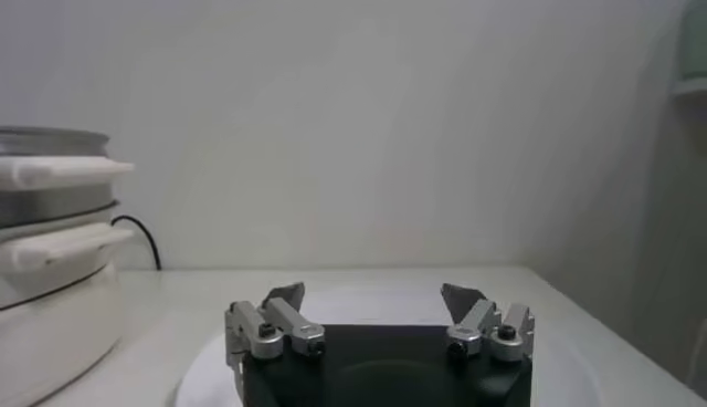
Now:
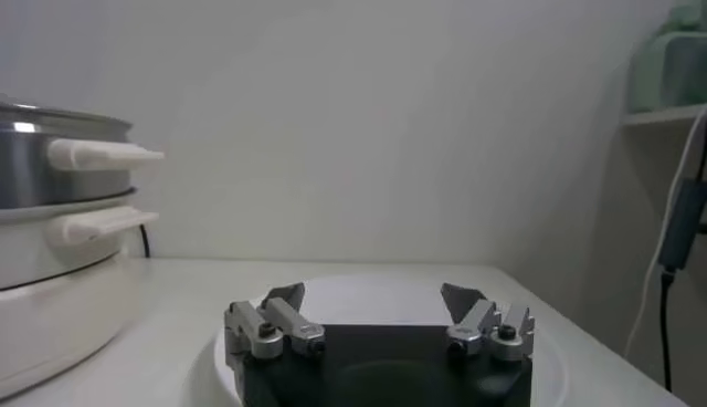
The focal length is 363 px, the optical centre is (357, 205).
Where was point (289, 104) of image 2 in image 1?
[289, 103]
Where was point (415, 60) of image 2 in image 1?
[422, 44]
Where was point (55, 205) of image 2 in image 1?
[6, 228]
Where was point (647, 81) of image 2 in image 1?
[705, 42]
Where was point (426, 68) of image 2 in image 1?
[435, 51]
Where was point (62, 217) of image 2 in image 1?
[13, 241]
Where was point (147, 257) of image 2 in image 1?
[156, 268]
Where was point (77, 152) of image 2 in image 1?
[21, 170]
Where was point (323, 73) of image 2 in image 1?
[322, 67]
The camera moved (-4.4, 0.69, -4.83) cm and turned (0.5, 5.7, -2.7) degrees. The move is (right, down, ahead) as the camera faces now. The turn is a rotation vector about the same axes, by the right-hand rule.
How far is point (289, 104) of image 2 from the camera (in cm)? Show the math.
In image 1: (289, 103)
Lens distortion: small
Without the rotation = (289, 103) rotated by (-0.5, -5.7, 2.7) degrees = (256, 100)
Parallax in x = 256 − 289 = -33 px
Pixels from centre = 256 − 357 = -101 px
Depth = (focal length × move right − pixels from centre × move ahead) ÷ parallax = (363 × (-4.4) − (-101) × (-4.83)) ÷ (-33) = (-1597.2 − 487.83) ÷ (-33) = -2085.03 ÷ (-33) = 63.2 cm
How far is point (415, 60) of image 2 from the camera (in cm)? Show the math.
In image 1: (422, 44)
Lens distortion: small
Without the rotation = (422, 44) rotated by (-0.5, -5.7, 2.7) degrees = (392, 52)
Parallax in x = 392 − 415 = -23 px
Pixels from centre = 392 − 357 = 35 px
Depth = (focal length × move right − pixels from centre × move ahead) ÷ parallax = (363 × (-4.4) − 35 × (-4.83)) ÷ (-23) = (-1597.2 − (-169.05)) ÷ (-23) = -1428.15 ÷ (-23) = 62.1 cm
